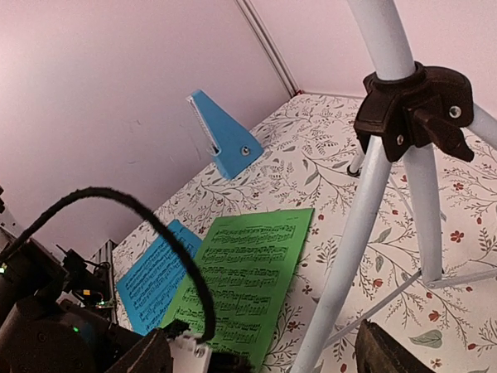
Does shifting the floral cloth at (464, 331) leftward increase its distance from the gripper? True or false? False
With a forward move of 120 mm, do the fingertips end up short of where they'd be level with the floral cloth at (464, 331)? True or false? False
